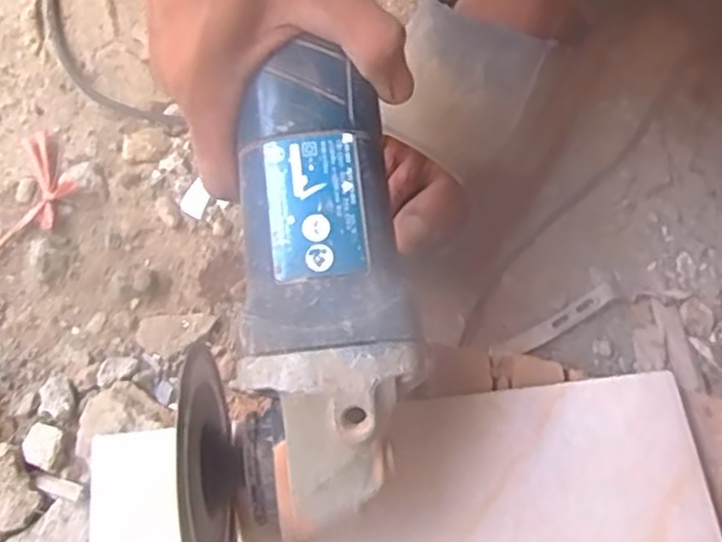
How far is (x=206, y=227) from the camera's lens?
1.538 ft

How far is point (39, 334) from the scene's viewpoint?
43.8 cm

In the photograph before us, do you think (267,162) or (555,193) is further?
(555,193)

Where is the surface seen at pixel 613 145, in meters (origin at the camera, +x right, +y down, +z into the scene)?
(0.169, -0.084, 0.466)

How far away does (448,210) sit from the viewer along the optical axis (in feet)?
1.324

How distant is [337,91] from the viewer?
27.1cm

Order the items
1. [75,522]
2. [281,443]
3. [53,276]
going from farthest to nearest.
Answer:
1. [53,276]
2. [75,522]
3. [281,443]

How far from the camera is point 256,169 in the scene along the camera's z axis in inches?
10.53

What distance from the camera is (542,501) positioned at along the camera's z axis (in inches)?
12.23

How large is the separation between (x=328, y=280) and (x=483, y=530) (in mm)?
137

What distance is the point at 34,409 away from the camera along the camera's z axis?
16.36 inches

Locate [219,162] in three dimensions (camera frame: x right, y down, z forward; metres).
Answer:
(-0.059, -0.045, 0.281)

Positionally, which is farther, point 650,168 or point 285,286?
point 650,168

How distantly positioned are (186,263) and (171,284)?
18 mm

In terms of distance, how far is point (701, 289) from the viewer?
0.431 meters

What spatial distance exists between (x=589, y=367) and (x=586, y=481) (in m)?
0.115

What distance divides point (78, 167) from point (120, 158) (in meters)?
0.030

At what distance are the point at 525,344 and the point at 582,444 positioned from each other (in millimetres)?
113

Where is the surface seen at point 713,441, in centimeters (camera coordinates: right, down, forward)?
(16.4, 8.0, 33.2)

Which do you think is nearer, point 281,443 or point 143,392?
point 281,443

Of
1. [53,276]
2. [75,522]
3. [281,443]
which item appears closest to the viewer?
[281,443]

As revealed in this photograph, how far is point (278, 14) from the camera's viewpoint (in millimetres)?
264

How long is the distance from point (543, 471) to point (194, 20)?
0.799 ft
